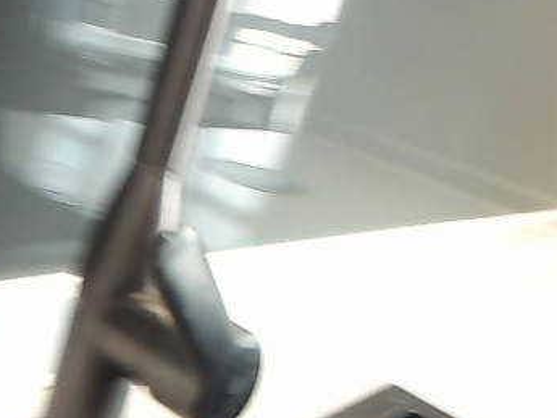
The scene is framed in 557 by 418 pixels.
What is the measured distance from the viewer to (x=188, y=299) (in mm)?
257

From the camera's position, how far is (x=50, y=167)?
37.6cm

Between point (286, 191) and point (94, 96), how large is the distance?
228 millimetres

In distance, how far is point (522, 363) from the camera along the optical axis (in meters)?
0.665

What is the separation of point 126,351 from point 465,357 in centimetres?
40.7

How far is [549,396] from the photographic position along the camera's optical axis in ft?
2.001

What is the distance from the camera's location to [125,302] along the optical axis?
0.306 meters

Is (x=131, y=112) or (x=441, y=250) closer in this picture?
(x=131, y=112)

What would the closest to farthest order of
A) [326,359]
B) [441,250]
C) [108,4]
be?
1. [108,4]
2. [326,359]
3. [441,250]

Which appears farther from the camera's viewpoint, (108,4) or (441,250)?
(441,250)

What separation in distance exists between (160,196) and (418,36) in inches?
16.57

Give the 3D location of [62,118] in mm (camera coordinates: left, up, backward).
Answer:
(113, 47, -372)

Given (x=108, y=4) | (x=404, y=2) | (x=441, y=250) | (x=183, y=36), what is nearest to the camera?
(x=183, y=36)

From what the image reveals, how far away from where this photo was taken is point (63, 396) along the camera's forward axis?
0.319 meters

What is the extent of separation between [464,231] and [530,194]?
24.6 centimetres

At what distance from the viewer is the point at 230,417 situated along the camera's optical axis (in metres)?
0.295

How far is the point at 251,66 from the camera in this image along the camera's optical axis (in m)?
0.491

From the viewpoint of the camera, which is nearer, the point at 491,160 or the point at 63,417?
the point at 63,417

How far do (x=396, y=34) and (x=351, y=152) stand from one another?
10.7 centimetres

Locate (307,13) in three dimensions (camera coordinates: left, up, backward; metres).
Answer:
(-0.021, 0.139, -0.521)

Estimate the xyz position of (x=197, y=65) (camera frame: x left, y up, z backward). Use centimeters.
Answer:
(3.3, 6.0, -30.1)

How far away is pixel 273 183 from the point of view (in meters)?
0.562

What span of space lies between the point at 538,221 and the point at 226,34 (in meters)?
0.822
